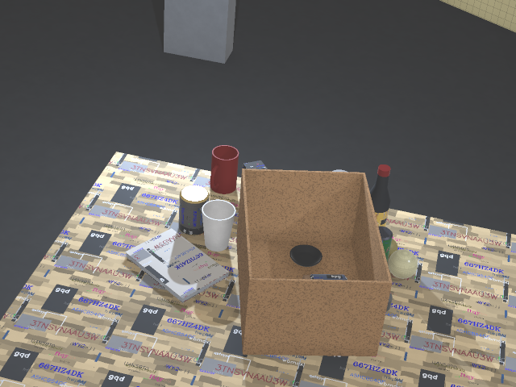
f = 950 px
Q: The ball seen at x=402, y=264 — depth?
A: 2.28 m
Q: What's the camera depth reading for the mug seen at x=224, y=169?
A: 2.51 m
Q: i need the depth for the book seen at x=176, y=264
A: 2.29 m
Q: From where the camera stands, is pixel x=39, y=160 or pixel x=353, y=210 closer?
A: pixel x=353, y=210
